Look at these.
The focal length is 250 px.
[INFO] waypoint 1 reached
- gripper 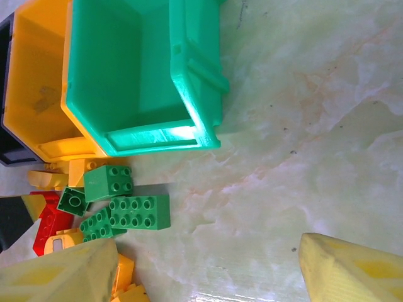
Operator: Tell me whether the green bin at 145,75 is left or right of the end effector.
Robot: left
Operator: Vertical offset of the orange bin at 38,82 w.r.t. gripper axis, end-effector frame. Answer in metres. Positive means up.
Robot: 0.024
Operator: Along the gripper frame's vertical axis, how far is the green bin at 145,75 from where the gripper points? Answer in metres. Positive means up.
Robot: 0.035
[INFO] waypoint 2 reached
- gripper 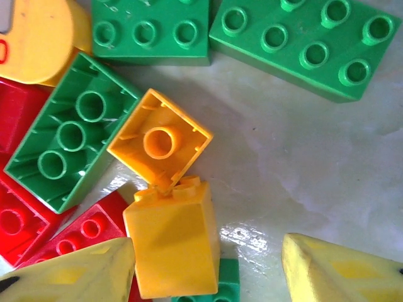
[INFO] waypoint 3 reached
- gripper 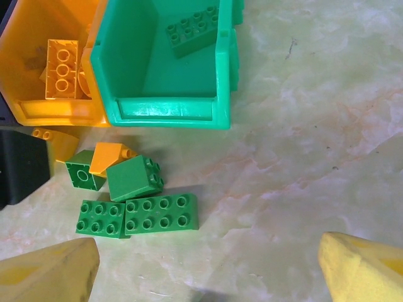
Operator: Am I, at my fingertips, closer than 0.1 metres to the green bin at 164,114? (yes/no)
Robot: no
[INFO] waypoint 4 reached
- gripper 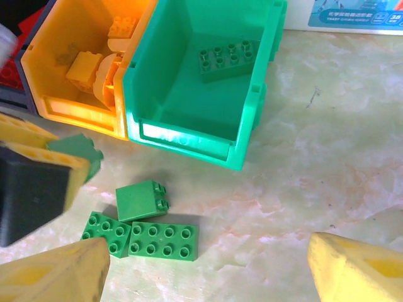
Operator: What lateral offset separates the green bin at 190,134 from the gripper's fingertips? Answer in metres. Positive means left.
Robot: 0.014
